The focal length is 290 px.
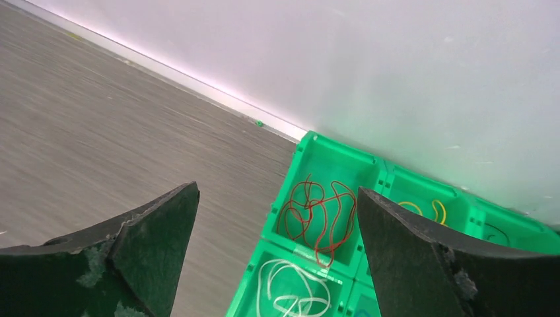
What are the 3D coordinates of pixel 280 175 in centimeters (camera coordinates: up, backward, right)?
(-2.5, -45.2, -0.1)

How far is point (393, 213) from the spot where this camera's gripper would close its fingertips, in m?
0.063

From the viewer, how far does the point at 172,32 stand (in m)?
0.422

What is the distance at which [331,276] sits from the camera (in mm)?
329

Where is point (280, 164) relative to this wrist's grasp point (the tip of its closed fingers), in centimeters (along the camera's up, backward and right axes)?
(0.8, -30.8, 0.1)

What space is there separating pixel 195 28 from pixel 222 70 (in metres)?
0.078

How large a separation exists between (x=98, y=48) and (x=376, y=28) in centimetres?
51.0

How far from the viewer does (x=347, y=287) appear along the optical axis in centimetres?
32.5

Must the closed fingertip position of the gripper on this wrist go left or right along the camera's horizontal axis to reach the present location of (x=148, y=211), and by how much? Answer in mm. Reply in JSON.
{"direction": "left", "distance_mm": 45}

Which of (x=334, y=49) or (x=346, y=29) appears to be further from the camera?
(x=334, y=49)

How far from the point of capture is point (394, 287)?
0.101 m

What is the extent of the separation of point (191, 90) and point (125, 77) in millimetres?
122

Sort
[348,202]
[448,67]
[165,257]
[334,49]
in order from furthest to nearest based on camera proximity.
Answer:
[348,202] → [334,49] → [448,67] → [165,257]

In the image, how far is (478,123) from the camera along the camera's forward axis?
296 mm

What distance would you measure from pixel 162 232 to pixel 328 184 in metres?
0.358

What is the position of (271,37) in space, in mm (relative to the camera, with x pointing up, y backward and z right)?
(143, -333, -12)

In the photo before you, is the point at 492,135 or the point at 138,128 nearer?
the point at 492,135

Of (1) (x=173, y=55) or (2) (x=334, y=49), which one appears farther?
(1) (x=173, y=55)

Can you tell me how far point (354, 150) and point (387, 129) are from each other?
0.064m

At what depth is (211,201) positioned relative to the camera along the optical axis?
1.424 ft

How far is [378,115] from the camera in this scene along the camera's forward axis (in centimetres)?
36.3

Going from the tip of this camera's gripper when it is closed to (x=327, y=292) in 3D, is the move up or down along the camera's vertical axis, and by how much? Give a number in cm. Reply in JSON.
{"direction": "down", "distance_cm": 15.2}

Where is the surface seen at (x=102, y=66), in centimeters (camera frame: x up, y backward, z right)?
(16.8, -51.1, -32.5)

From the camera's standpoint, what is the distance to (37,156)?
1.475 ft

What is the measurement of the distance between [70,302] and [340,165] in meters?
0.414

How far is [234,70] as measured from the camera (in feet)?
1.423

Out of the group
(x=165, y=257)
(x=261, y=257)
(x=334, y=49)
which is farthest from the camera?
(x=261, y=257)
